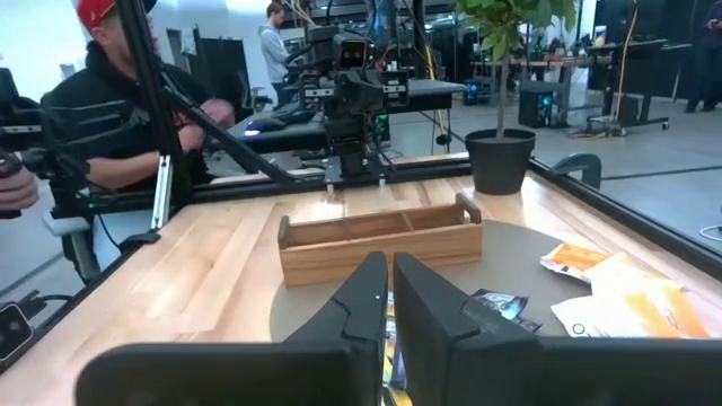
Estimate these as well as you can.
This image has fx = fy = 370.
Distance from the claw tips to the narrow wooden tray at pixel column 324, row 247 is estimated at 32.2 centimetres.
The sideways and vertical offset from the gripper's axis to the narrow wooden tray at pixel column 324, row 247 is 5.0 centimetres to the left and 14.0 centimetres down.
